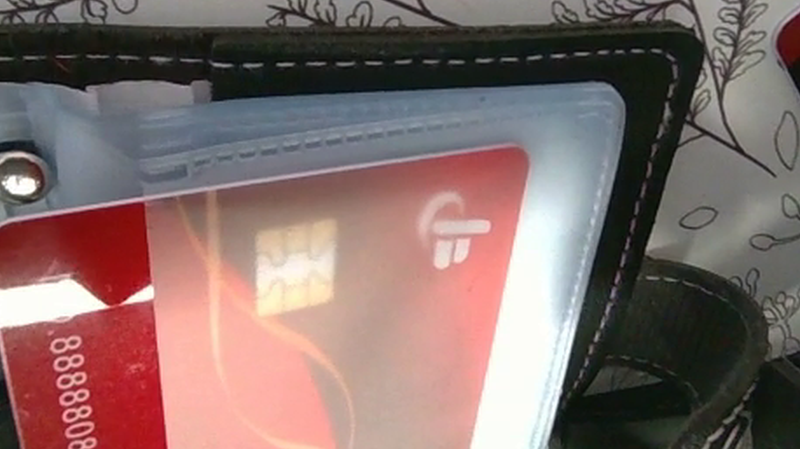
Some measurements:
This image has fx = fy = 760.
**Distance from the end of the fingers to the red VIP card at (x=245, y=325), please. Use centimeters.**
2.8 cm.

